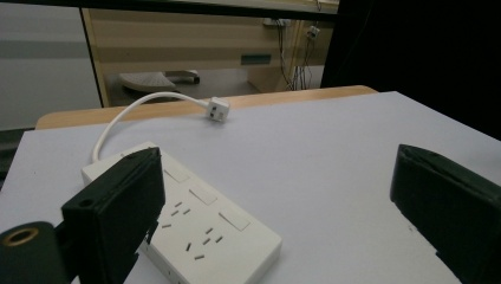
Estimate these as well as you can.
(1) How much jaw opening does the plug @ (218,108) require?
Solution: about 3.5cm
